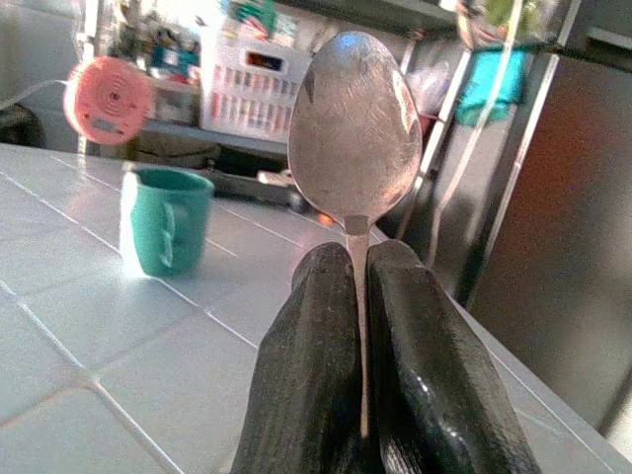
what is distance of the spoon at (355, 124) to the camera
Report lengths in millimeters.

117 mm

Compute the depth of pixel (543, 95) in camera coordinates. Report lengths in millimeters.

734 mm

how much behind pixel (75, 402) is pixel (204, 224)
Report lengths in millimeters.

149 mm

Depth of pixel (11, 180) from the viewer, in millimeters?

566 mm

